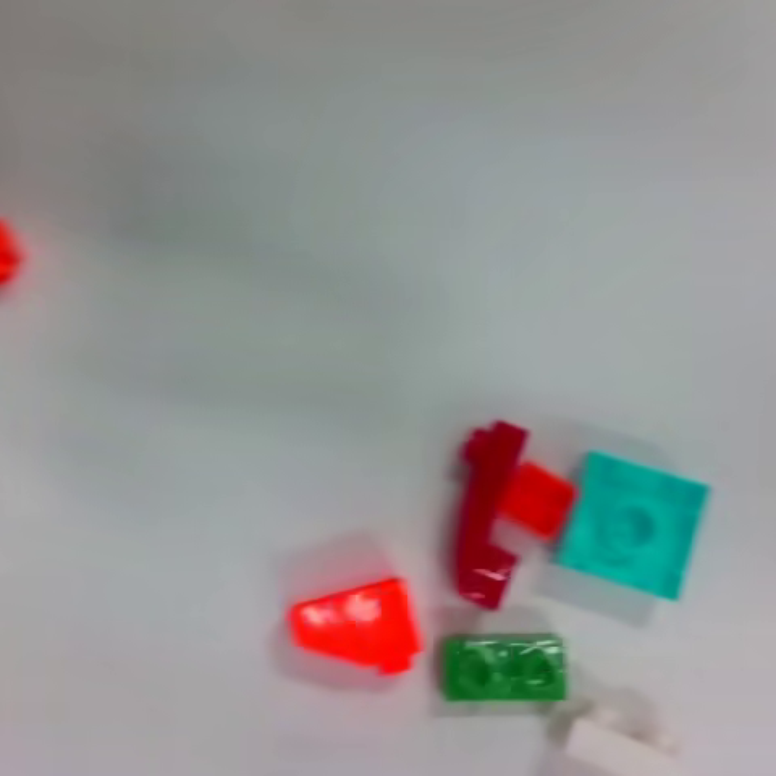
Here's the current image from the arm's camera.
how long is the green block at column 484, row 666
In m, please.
0.031
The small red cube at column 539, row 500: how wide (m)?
0.016
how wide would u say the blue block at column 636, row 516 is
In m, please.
0.031
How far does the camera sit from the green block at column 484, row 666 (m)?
0.257
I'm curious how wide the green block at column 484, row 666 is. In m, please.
0.016
